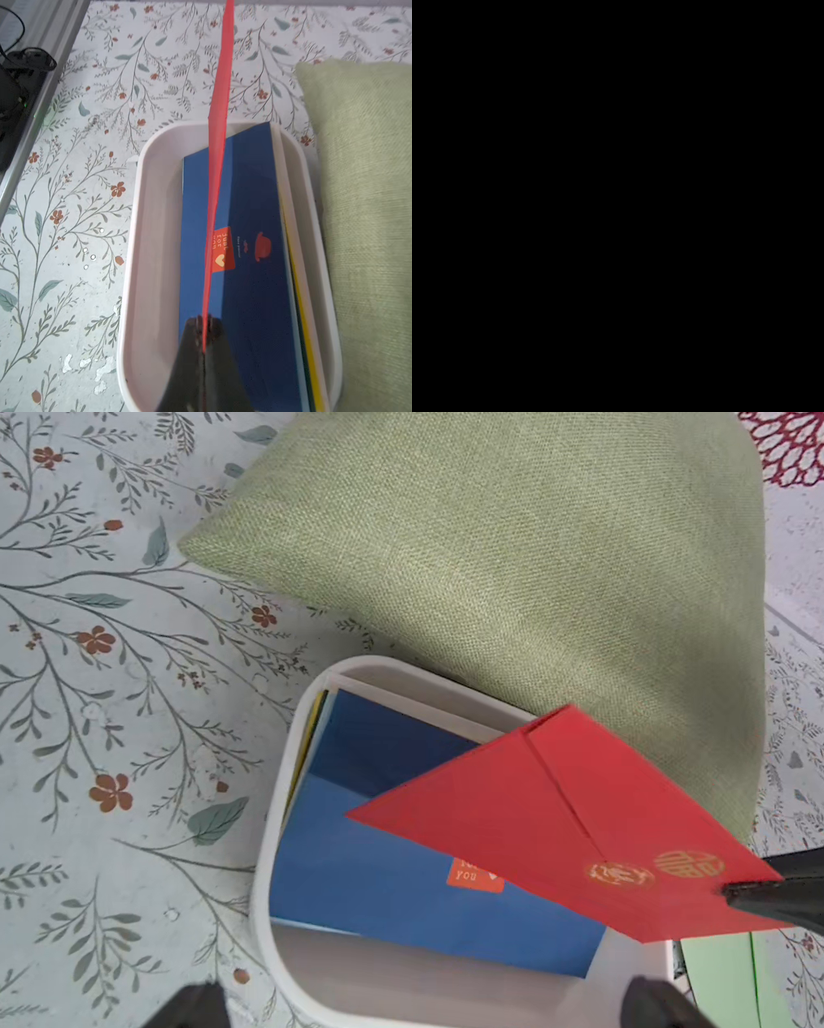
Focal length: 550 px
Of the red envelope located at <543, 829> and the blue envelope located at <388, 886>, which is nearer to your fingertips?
The red envelope.
